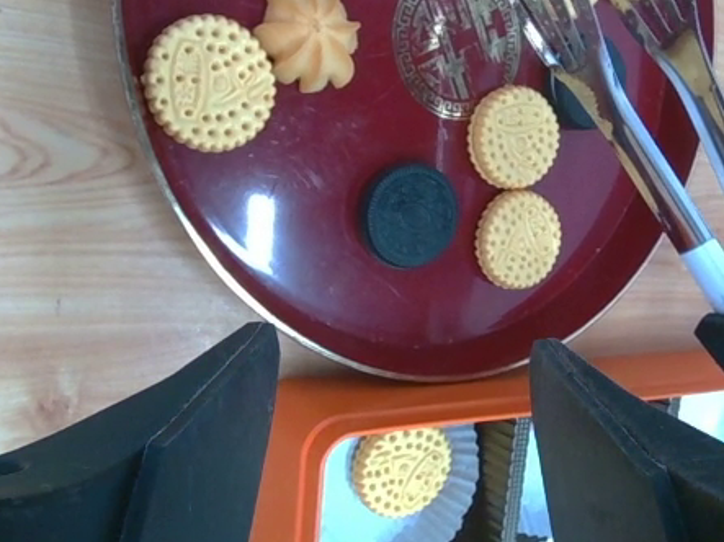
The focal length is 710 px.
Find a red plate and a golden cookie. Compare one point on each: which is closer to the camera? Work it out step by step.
Red plate: pixel (427, 325), depth ≈ 33.1 cm
Golden cookie: pixel (205, 77), depth ≈ 25.3 cm
Depths: 25.3 < 33.1
Closer: golden cookie
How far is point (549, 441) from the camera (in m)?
0.12
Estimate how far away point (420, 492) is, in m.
0.33
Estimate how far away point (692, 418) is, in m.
0.43
